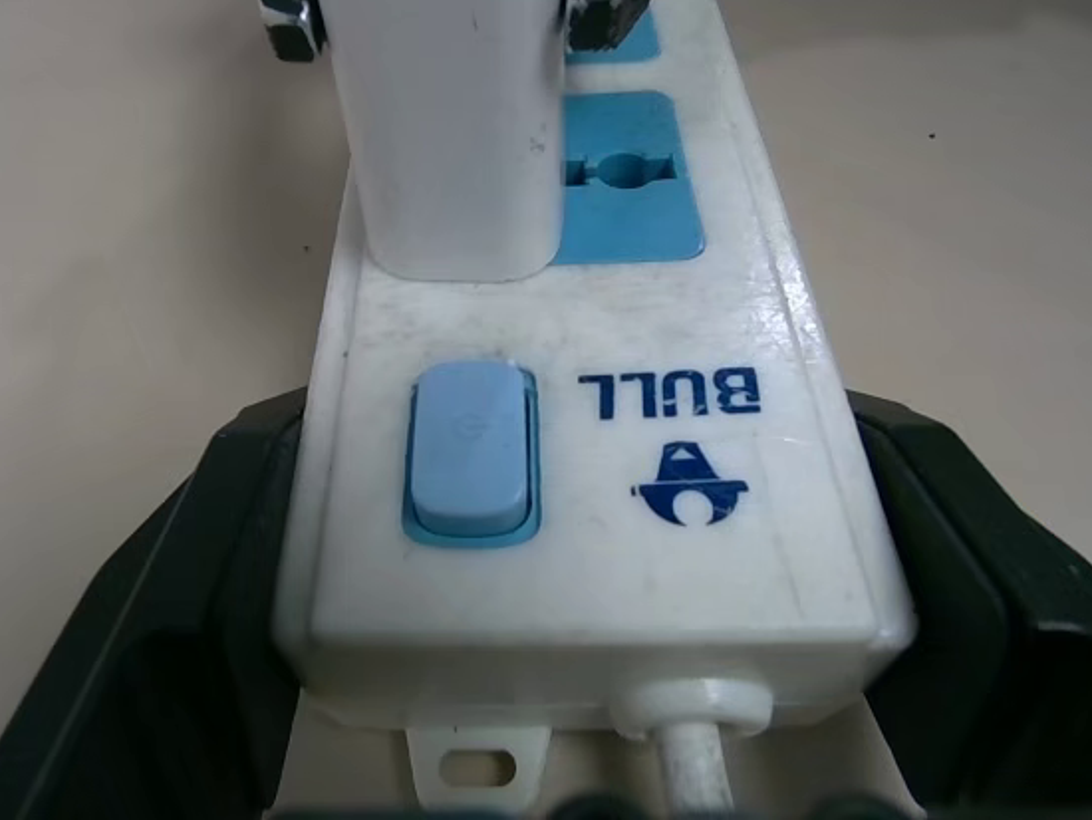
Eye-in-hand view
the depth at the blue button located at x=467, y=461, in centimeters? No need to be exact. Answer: ~7 cm
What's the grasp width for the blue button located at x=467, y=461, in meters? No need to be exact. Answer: ~0.01 m
